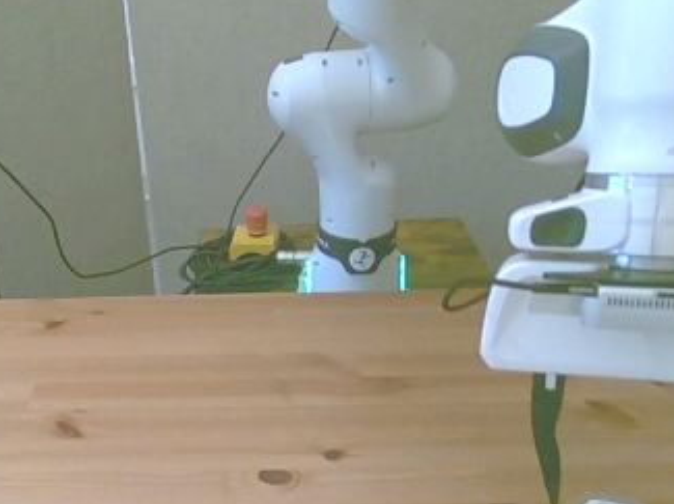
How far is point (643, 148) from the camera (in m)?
0.457
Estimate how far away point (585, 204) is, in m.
0.477
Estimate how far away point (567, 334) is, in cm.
51.2
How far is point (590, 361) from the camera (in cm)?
51.1
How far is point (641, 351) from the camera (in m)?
0.500
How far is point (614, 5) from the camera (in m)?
0.464
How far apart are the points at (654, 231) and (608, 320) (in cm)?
6.5
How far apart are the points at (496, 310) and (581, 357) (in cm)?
6.0
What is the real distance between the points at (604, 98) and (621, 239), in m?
0.083
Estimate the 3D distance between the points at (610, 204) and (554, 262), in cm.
4.6
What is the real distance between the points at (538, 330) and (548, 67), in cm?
16.4
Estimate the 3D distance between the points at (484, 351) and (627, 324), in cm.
8.6
